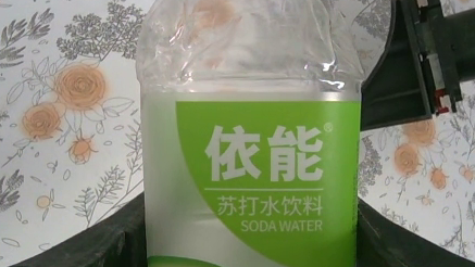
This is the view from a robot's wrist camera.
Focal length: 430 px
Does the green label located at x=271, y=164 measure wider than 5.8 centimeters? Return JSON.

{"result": false}

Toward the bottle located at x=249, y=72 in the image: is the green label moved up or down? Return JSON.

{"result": "up"}

